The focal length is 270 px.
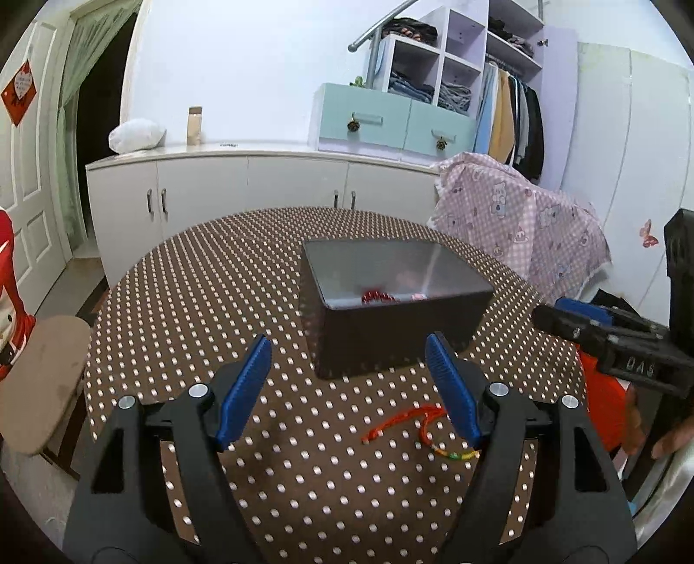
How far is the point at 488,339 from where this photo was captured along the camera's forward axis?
0.779ft

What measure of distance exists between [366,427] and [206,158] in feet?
3.211

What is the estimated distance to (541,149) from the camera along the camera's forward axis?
41.86 inches

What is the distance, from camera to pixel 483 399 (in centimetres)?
6.8

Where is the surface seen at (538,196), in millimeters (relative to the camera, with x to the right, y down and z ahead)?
(600, -228, 673)

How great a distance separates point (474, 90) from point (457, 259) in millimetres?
1265

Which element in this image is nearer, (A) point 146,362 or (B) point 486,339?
(A) point 146,362

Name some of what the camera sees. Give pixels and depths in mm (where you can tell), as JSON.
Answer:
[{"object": "box", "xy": [391, 330], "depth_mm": 168}, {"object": "bracelet", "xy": [424, 436]}]

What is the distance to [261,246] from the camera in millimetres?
340

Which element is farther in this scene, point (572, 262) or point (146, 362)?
point (572, 262)

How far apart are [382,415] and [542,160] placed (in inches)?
61.31

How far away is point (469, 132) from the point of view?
1054 millimetres

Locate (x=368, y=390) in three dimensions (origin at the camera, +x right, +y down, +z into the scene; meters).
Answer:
(0.014, 0.085, 0.174)

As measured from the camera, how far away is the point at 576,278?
0.848 metres

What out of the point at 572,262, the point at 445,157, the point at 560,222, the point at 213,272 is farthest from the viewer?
the point at 445,157

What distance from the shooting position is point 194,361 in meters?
0.166

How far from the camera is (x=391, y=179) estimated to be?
1.017 metres

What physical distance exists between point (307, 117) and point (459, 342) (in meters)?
1.345
